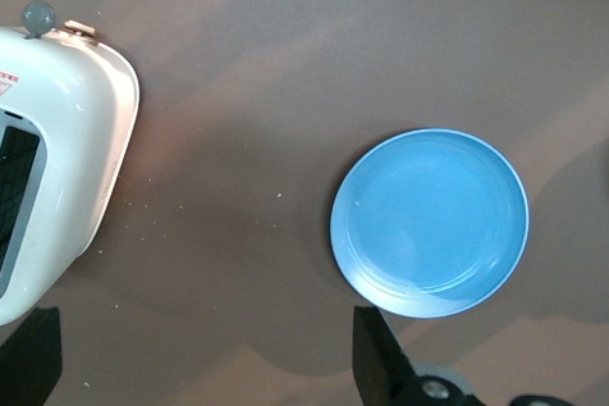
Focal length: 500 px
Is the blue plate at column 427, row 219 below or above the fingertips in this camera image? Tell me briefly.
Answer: In the camera image, the blue plate at column 427, row 219 is above the fingertips.
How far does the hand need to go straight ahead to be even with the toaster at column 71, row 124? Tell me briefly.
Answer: Approximately 18.6 cm.
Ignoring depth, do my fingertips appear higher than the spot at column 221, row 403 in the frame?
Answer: Yes.
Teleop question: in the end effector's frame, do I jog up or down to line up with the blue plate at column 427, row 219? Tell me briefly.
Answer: The gripper should go down.
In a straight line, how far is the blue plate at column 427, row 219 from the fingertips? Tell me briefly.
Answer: I'd put it at 41.2 cm.
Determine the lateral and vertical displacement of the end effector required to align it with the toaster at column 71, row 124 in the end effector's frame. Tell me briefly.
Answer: It's 10.8 cm to the left and 4.9 cm up.
